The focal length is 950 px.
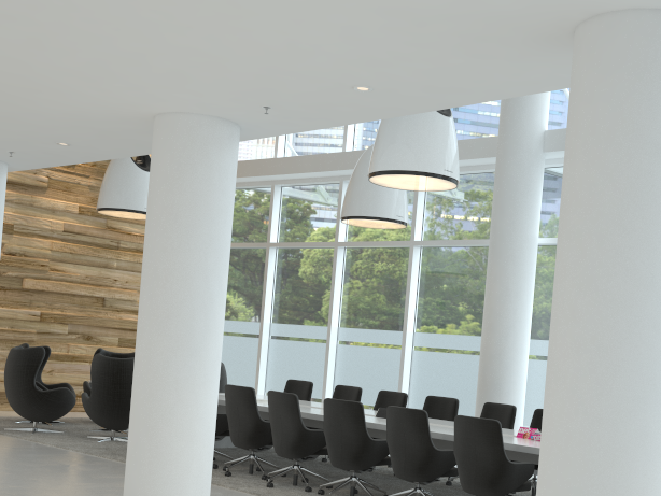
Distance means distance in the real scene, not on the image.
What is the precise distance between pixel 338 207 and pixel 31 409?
6.00 m

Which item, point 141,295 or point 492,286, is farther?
point 492,286

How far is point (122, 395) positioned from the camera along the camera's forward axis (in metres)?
12.1

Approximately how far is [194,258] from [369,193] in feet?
17.0

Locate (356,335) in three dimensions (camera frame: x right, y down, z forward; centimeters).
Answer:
(43, 142, 1550)

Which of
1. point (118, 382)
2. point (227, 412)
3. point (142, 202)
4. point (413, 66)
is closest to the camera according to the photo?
point (413, 66)

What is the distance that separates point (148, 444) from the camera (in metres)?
7.06

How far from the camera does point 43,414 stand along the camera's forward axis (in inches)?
492

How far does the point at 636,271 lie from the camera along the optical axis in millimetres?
4288

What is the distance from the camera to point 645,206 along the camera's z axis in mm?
4317

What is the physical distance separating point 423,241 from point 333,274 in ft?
6.22

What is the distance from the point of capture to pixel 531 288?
12.7 m

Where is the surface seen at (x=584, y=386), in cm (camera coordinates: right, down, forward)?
(117, 64, 431)

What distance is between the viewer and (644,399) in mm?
4227

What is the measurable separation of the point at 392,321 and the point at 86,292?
5.34 meters

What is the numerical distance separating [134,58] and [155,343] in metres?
2.17

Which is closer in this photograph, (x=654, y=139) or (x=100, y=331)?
(x=654, y=139)

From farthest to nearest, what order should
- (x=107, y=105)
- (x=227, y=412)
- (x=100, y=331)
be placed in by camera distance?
(x=100, y=331)
(x=227, y=412)
(x=107, y=105)

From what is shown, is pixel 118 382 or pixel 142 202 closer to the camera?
pixel 118 382

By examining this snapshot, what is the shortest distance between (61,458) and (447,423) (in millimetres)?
4211

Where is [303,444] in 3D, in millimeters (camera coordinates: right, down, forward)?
(-273, 1939, 9288)

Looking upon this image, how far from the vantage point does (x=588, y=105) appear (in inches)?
178

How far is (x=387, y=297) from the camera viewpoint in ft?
49.8
